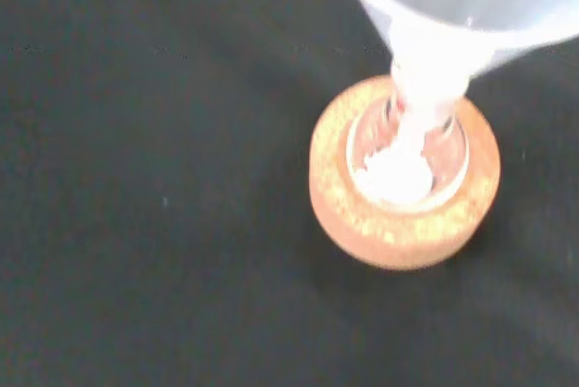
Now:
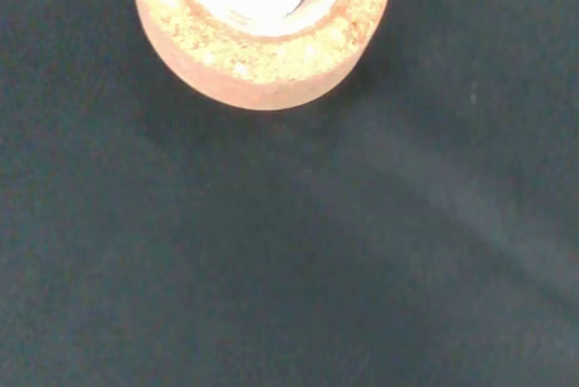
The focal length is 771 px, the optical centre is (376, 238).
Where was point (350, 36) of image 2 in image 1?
[470, 211]
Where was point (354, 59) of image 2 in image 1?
[472, 228]
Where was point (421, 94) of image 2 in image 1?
[526, 255]
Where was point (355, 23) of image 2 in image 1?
[474, 202]
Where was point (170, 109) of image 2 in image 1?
[333, 270]
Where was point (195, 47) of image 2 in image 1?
[356, 222]
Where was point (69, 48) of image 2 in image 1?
[262, 228]
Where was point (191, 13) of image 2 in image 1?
[353, 199]
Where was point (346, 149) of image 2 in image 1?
[467, 298]
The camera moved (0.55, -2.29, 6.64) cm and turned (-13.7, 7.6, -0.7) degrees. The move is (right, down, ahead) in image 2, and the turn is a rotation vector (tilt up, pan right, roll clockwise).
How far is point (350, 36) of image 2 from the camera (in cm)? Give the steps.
In image 1: (470, 211)
Lens distortion: small
Corrected for the turn = (470, 211) rotated by (13.7, -7.6, 0.7) degrees = (370, 22)
Disparity in x = 370 - 350 = 20 px
Pixels from centre = 370 - 376 = -6 px
Depth = (focal length * move right - pixels from centre * move ahead) / disparity = (771 * 0.55 - (-6) * 6.64) / 20 = (424.05 - (-39.84)) / 20 = 463.89 / 20 = 23.2 cm
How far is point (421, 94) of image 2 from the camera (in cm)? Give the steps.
In image 1: (526, 255)
Lens distortion: small
Corrected for the turn = (526, 255) rotated by (13.7, -7.6, 0.7) degrees = (425, 70)
Disparity in y = 70 - 94 = -24 px
Pixels from centre = 70 - 238 = -168 px
Depth = (focal length * move down - pixels from centre * move ahead) / disparity = (771 * (-2.29) - (-168) * 6.64) / (-24) = (-1765.59 - (-1115.52)) / (-24) = -650.07 / (-24) = 27.1 cm
